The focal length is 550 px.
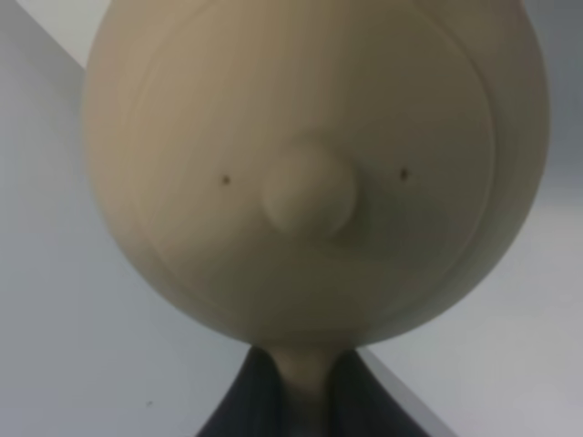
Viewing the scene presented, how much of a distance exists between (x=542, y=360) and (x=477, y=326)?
1.17 inches

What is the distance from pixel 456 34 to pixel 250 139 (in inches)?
1.29

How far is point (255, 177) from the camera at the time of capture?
0.082 m

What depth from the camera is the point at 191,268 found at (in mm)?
90

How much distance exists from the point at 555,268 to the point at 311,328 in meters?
0.140

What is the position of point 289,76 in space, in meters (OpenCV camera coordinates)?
(0.000, -0.019, 0.076)

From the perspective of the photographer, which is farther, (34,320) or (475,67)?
(34,320)

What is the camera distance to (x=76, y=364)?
328 millimetres

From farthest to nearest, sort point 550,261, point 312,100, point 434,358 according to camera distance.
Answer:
1. point 434,358
2. point 550,261
3. point 312,100

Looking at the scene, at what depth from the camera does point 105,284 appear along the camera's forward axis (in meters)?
0.343

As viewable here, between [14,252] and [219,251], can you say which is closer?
[219,251]

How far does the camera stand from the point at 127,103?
0.084m

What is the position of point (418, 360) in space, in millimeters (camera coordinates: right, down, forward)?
(75, 84, 324)

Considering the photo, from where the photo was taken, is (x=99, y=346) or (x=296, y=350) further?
(x=99, y=346)

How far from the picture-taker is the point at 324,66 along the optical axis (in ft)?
0.249

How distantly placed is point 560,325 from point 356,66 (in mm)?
185

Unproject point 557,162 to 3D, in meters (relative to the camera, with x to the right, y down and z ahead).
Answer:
(0.081, -0.016, 0.168)

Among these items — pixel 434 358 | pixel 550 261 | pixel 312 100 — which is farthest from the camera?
pixel 434 358

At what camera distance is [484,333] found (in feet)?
0.853

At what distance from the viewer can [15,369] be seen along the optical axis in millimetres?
309

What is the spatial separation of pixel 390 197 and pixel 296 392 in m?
0.038

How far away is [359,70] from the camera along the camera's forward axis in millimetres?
76

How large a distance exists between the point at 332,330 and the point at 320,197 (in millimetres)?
27
